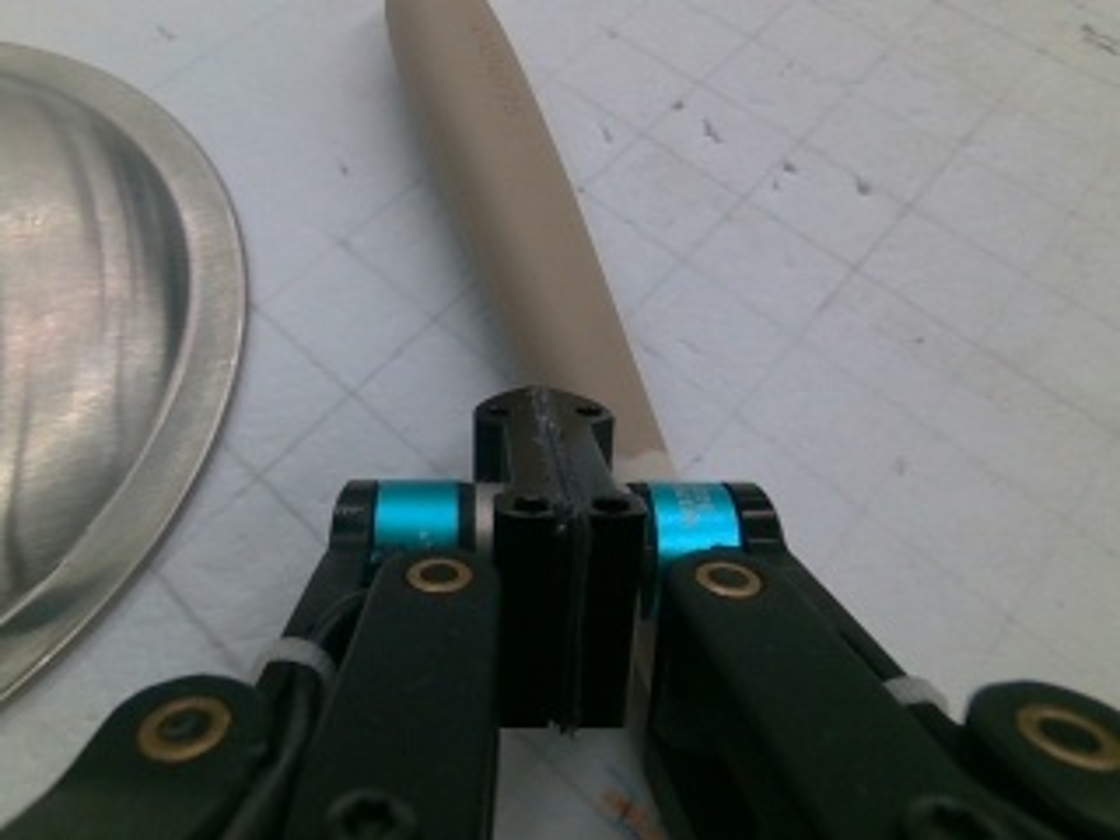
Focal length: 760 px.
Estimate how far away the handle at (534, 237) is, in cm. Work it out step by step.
True span ≈ 1.6 cm
Edge pixels: (476, 262), (582, 217)
Span in pixels = √((582 - 476)² + (262 - 217)²) = 115 px
Depth = focal length · true span / span in pixels = 760 · 1.6 / 115 = 10.6 cm
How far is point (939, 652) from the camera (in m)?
0.104
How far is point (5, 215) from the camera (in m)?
0.132
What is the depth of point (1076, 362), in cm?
12.6
